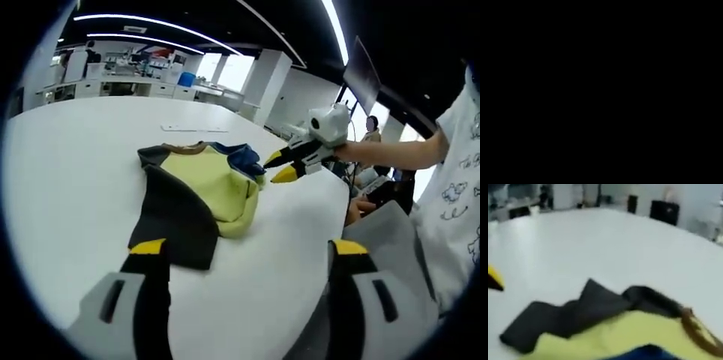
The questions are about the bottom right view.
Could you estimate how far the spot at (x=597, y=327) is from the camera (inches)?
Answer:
10.2 in
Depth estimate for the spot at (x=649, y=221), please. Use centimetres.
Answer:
129.3 cm
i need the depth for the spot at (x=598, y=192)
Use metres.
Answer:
5.653 m
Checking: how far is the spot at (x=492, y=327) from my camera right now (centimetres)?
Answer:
26.2 cm
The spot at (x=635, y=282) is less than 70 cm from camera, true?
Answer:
yes
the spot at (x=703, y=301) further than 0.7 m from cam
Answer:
no
